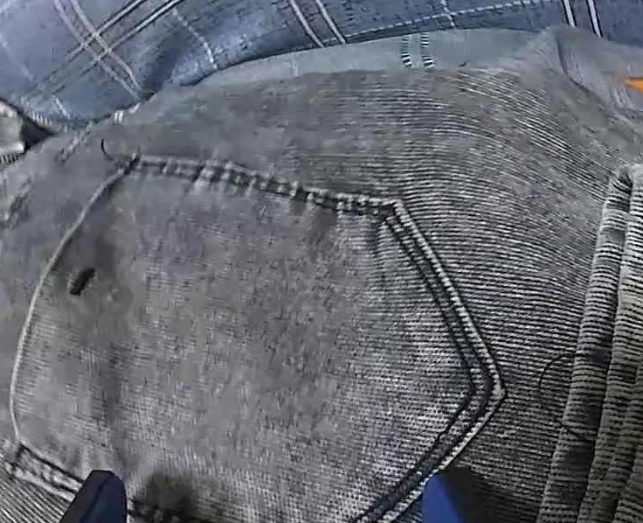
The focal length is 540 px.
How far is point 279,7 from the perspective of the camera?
12.08 inches

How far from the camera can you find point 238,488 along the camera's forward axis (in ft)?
0.404

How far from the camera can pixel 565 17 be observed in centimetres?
26.5

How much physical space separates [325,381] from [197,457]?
0.040m

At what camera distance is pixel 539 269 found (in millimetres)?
126

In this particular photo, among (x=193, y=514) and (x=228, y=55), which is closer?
(x=193, y=514)

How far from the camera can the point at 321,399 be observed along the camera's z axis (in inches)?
5.09

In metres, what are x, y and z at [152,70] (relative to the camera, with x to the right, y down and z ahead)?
(-0.118, -0.141, 0.357)

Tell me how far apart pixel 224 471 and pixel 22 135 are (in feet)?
1.330

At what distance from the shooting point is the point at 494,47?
248 millimetres

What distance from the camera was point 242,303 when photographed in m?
0.150

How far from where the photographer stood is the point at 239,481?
124mm

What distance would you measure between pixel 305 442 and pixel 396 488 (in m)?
0.025

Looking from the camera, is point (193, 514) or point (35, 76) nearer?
point (193, 514)

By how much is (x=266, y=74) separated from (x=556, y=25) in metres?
0.173

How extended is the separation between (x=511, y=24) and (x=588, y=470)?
0.855ft

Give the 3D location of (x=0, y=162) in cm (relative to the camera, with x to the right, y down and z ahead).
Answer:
(-26.9, -9.3, 39.4)

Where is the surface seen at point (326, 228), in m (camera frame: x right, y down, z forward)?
(0.001, -0.009, 0.150)

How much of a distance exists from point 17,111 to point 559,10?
0.426 meters

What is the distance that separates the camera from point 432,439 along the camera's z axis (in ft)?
0.380
